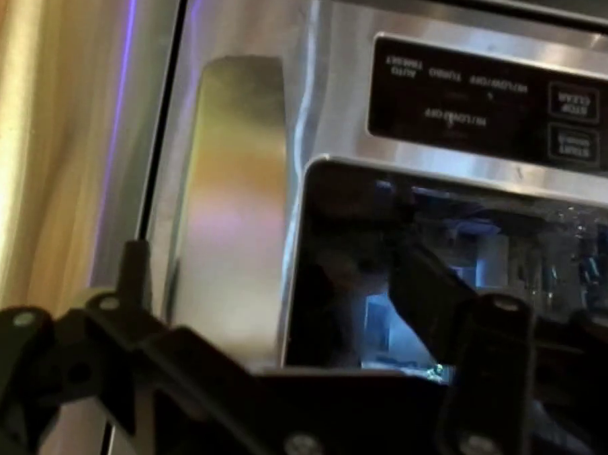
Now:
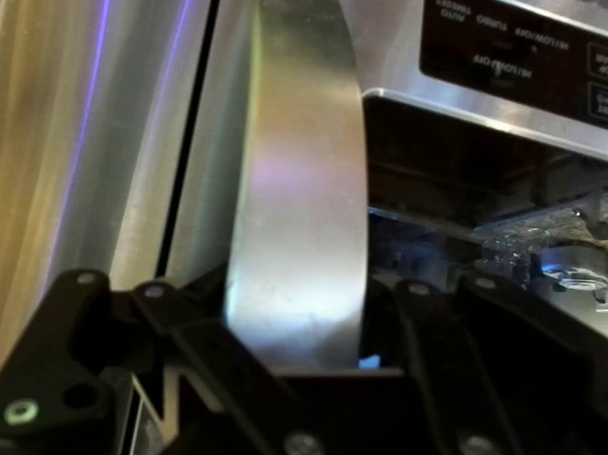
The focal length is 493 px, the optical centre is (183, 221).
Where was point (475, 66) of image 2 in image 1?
[426, 120]
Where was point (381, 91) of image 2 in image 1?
[328, 156]
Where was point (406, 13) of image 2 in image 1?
[354, 75]
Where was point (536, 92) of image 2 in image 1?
[491, 140]
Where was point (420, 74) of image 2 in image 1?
[369, 135]
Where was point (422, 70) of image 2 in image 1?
[370, 130]
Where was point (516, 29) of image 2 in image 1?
[470, 78]
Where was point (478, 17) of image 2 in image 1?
[430, 71]
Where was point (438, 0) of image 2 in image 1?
[388, 58]
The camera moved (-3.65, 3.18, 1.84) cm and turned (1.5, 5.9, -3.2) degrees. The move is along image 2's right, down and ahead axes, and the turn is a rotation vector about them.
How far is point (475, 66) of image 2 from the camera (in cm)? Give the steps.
Same point in image 1: (426, 120)
Lens distortion: small
Without the rotation = (426, 120) rotated by (-1.5, -5.9, 3.2) degrees = (369, 149)
Disparity in x = 369 − 475 = -106 px
Pixels from centre = 369 − 183 = 186 px
Depth = (focal length × move right − pixels from centre × move ahead) / disparity = (493 × (-3.65) − 186 × 1.84) / (-106) = (-1799.45 − 342.24) / (-106) = -2141.69 / (-106) = 20.2 cm
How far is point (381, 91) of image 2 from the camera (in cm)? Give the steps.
Same point in image 1: (328, 156)
Lens distortion: small
Without the rotation = (328, 156) rotated by (-1.5, -5.9, 3.2) degrees = (277, 177)
Disparity in x = 277 − 381 = -104 px
Pixels from centre = 277 − 183 = 94 px
Depth = (focal length × move right − pixels from centre × move ahead) / disparity = (493 × (-3.65) − 94 × 1.84) / (-104) = (-1799.45 − 172.96) / (-104) = -1972.41 / (-104) = 19.0 cm
